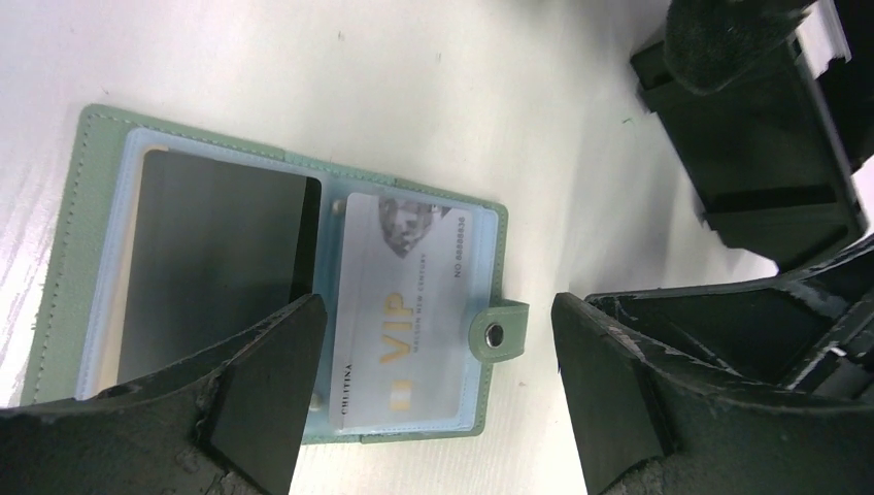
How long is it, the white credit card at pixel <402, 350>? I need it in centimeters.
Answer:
Roughly 8.7 centimeters.
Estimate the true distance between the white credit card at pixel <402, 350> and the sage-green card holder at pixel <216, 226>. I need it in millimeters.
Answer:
79 millimeters
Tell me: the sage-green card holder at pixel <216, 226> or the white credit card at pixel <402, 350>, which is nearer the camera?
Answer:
The sage-green card holder is the nearer one.
